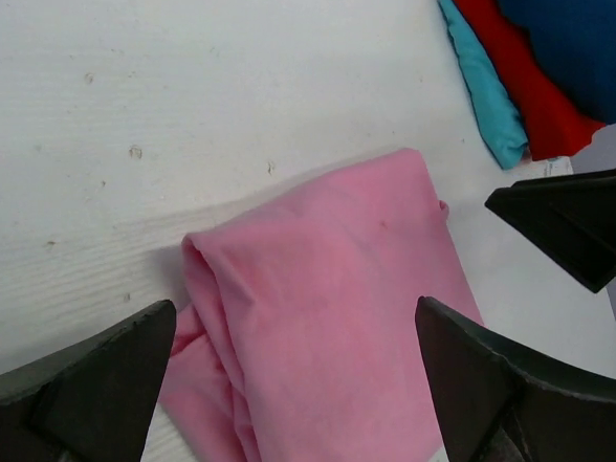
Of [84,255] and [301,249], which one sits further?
[301,249]

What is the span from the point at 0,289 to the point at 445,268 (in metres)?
0.302

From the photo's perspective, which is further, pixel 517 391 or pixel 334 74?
pixel 334 74

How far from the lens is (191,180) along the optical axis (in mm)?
254

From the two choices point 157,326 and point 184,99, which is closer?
point 157,326

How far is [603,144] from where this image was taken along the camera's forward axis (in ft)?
2.021

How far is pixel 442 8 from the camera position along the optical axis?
0.463 m

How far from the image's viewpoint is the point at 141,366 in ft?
0.387

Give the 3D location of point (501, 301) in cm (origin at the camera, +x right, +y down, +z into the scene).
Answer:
(20.9, 7.6, 43.2)

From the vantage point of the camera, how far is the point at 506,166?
18.80 inches

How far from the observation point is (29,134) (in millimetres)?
209

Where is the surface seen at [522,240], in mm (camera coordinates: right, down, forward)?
(259, 11, 484)

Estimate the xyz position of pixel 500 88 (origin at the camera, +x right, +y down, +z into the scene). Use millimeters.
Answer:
(216, -160, 452)

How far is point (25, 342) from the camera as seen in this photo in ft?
0.631

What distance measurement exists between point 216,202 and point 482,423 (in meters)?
0.206

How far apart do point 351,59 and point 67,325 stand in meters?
0.299

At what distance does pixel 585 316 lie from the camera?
0.550 metres

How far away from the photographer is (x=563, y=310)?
515 mm

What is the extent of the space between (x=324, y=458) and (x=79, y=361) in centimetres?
18.0

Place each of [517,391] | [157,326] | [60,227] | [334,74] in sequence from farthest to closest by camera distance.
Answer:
[334,74]
[60,227]
[157,326]
[517,391]

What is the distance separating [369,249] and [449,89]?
25.9cm

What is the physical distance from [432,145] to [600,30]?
7.57 inches

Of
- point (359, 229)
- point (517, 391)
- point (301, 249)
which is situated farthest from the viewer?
point (359, 229)
